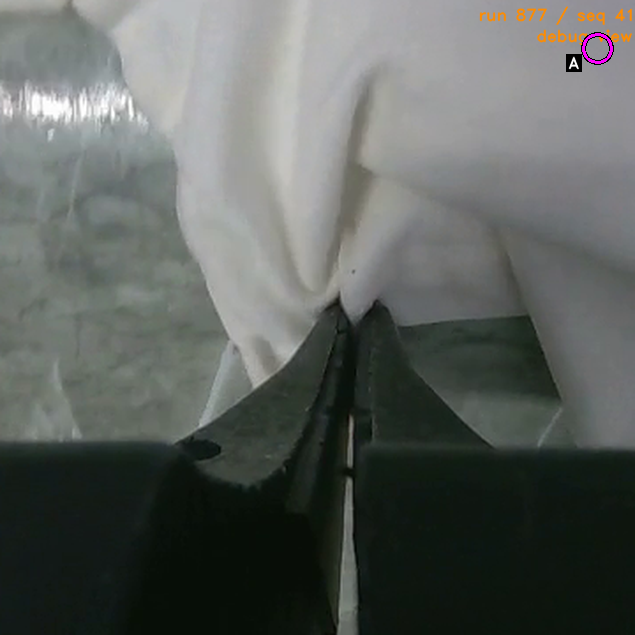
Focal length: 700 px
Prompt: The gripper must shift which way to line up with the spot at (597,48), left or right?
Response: right

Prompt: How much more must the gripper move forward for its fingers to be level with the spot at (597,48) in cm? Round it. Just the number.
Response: 2

